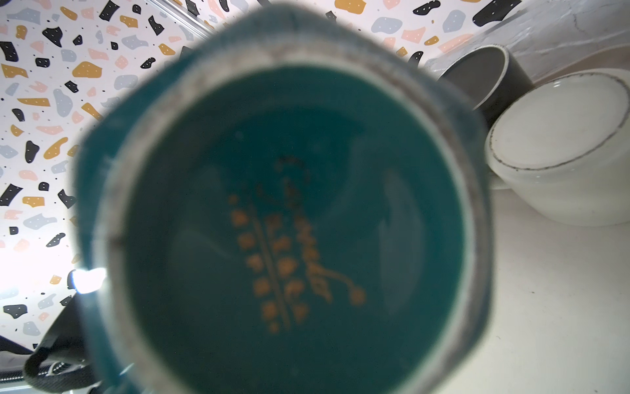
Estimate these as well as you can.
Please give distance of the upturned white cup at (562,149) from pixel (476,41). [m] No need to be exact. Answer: 0.32 metres
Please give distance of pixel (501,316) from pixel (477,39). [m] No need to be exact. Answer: 0.39 metres
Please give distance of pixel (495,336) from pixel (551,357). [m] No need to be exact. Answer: 0.03 metres
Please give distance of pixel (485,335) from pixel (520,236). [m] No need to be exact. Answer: 0.09 metres
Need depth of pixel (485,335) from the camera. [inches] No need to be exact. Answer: 8 inches
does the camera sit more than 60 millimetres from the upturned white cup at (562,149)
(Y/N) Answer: Y
